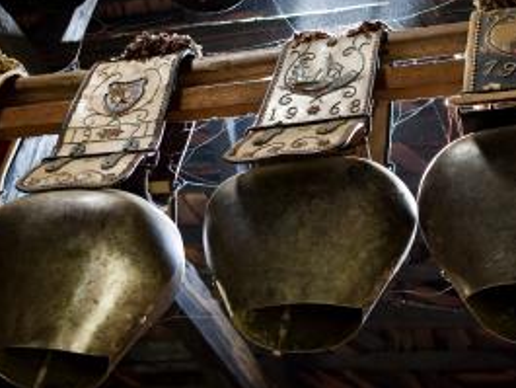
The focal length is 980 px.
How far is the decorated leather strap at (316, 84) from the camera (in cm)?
182.8
